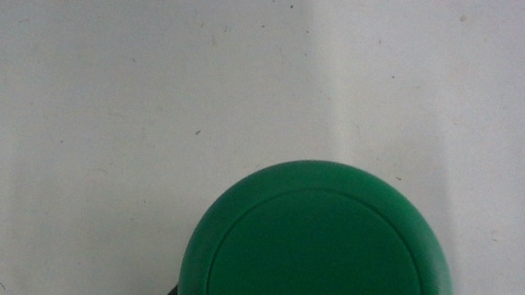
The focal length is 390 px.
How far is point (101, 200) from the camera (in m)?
0.135
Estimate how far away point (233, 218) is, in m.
0.068
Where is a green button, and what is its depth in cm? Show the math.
Pixel: (317, 289)
Edge pixels: (177, 287), (451, 287)
Span in the image = 451 − 177 = 274 px
True span ≈ 4.7 cm
Distance = focal length × true span ÷ span in the image = 390 × 4.7 ÷ 274 = 6.7 cm
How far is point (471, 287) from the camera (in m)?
0.121
